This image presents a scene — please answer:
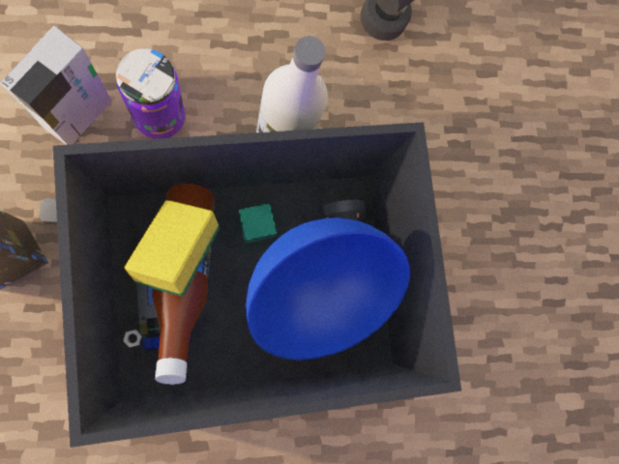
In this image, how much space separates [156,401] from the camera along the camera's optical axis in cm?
70.6

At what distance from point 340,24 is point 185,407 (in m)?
0.608

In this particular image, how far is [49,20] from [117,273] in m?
0.381

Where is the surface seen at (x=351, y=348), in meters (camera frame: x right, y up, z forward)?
(0.061, -0.168, 0.810)

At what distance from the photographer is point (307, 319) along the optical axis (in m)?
0.700

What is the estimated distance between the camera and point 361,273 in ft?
2.285

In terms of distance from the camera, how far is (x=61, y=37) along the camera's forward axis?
64.6 centimetres

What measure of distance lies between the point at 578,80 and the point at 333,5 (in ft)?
1.388

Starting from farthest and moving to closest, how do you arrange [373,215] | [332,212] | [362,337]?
1. [373,215]
2. [332,212]
3. [362,337]

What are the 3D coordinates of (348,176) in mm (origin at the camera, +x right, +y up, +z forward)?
(58, 82, 834)

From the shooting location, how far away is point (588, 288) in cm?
88.0

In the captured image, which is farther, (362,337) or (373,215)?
(373,215)

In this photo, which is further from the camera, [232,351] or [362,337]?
[232,351]

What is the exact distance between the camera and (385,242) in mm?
636

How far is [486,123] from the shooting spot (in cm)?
89.4

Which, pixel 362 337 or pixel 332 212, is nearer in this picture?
pixel 362 337

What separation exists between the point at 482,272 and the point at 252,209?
363 mm

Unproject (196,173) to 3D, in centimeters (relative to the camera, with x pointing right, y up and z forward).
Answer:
(-14.3, 7.4, 71.6)

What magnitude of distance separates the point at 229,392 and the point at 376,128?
0.373m

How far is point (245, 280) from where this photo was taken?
802mm

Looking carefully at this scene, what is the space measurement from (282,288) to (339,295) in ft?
0.246

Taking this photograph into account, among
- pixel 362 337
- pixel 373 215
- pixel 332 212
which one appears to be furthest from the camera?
pixel 373 215

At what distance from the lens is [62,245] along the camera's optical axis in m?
0.565
